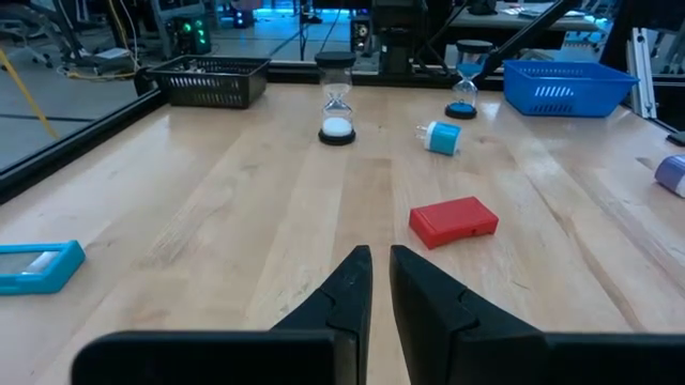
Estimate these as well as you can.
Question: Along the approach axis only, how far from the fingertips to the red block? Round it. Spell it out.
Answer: fifteen centimetres

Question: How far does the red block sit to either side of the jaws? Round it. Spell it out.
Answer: seven centimetres to the right

